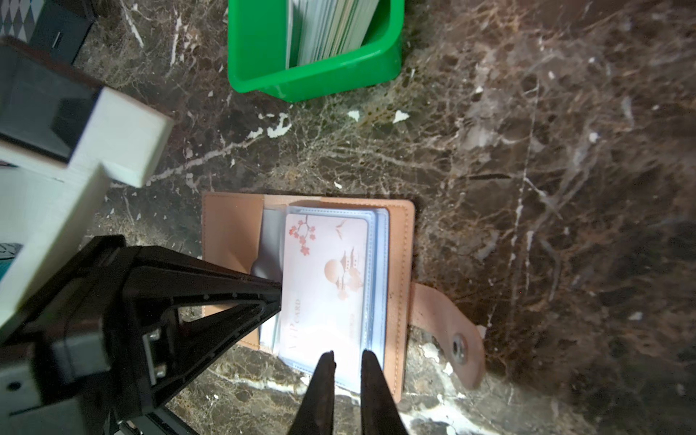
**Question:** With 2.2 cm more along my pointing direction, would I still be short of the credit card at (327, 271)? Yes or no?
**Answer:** Yes

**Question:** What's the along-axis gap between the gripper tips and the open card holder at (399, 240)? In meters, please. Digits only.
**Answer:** 0.050

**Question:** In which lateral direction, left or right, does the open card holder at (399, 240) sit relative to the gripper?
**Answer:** right

